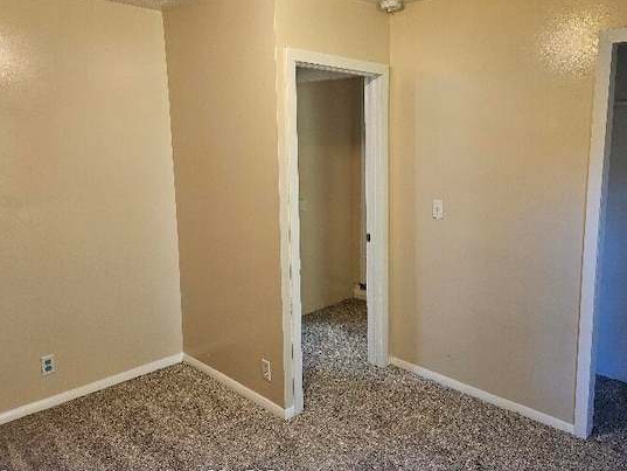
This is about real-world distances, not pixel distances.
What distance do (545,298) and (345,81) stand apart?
2810 millimetres

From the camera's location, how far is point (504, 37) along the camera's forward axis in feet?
8.66

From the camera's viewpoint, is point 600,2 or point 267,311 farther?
point 267,311

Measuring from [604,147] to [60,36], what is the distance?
9.75ft

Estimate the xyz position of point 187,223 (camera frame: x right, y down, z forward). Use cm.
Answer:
(-85, -8, 343)

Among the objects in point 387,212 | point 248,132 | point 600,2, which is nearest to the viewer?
point 600,2

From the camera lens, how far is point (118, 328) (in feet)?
11.0

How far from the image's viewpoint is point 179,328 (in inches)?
144

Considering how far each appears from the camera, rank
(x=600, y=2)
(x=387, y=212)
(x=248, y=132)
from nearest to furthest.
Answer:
(x=600, y=2) < (x=248, y=132) < (x=387, y=212)

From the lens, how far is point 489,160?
110 inches

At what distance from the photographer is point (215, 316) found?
3.32 m

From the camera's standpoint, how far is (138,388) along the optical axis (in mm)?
3288

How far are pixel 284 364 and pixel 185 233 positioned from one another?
1.20m

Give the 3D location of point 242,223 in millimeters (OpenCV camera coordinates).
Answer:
(-416, -70, 2963)

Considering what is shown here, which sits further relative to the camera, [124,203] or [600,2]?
[124,203]

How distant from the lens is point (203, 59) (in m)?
3.02

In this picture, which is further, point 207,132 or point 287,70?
point 207,132

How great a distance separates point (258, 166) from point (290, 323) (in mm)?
888

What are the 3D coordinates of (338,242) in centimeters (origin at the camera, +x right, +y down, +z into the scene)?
(24, 7, 488)

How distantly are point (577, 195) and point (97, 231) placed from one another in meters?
2.76

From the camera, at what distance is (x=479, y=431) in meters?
2.69

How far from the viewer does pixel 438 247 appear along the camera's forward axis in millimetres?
3127

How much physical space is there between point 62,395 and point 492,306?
104 inches
